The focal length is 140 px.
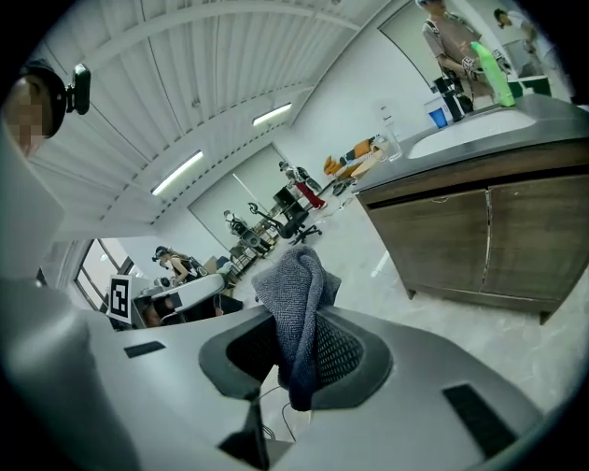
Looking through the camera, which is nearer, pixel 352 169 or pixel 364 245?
pixel 364 245

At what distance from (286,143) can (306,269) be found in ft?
17.64

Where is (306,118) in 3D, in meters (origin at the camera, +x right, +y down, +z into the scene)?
(0.377, -3.784, 3.788)

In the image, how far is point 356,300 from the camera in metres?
0.95

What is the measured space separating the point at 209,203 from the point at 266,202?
5.744ft

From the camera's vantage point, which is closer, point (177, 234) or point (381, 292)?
point (381, 292)

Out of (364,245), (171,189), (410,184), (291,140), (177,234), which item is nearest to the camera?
(410,184)

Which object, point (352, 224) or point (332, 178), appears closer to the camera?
point (352, 224)

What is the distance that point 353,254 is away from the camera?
138.1cm

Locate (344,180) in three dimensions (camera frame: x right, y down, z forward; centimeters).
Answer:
(143.1, -155.8, 374.6)

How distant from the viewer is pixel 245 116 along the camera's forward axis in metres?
2.60

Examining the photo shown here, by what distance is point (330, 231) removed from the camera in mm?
2153

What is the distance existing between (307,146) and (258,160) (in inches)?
74.10

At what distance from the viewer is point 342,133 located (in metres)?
3.45

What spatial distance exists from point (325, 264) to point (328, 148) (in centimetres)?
420.5

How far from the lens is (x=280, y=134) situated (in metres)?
4.33

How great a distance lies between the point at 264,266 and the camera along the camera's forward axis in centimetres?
304.9

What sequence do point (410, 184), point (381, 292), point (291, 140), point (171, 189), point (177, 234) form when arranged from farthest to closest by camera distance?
point (291, 140), point (177, 234), point (171, 189), point (381, 292), point (410, 184)

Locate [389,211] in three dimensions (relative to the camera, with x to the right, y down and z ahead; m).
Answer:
(0.321, -0.081, 0.421)

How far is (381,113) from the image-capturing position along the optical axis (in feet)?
7.43

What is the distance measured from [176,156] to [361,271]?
3494 millimetres

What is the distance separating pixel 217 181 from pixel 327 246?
12.545ft

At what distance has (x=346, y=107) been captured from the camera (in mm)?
2778
